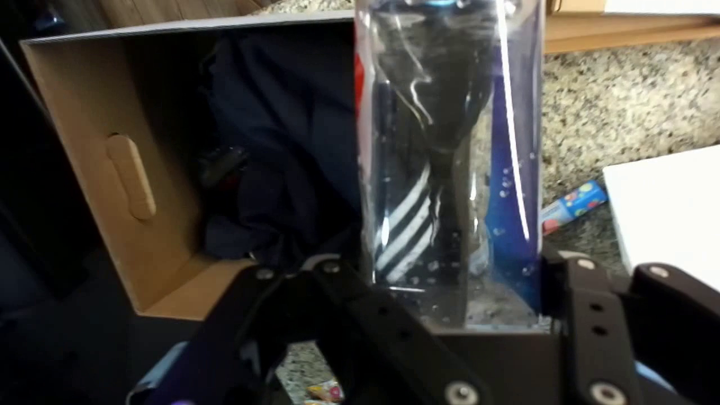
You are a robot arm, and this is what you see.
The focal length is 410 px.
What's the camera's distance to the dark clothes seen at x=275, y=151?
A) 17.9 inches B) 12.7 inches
A
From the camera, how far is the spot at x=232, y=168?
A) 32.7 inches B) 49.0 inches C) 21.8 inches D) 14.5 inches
C
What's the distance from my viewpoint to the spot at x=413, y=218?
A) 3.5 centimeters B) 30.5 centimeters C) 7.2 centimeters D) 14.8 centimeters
D
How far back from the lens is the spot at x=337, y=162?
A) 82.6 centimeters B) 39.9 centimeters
B
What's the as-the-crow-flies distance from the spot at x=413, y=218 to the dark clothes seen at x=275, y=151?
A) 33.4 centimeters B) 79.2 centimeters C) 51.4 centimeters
A
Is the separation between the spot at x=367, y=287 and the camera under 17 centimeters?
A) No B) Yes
B
